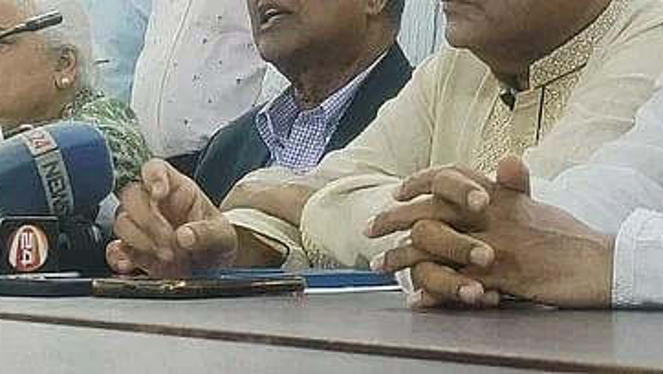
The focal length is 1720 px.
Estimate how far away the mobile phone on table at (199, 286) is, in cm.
159.5
